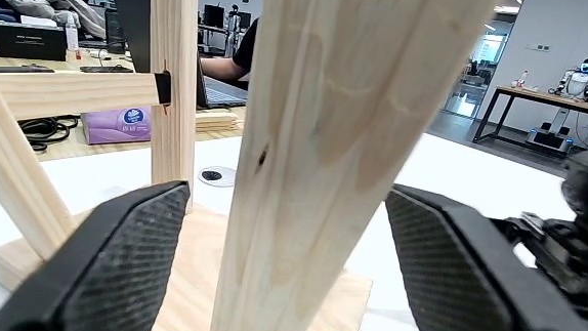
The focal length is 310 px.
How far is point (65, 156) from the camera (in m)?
0.427
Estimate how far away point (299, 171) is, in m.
0.080
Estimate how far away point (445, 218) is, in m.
0.069
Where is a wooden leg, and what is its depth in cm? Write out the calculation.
Location: (173, 26)
Opposite edges: (151, 68), (196, 69)
Span in the image = √((196 - 151)² + (69 - 68)²) = 45 px
True span ≈ 3.5 cm
Distance from the camera = focal length · true span / span in the image = 310 · 3.5 / 45 = 24.1 cm
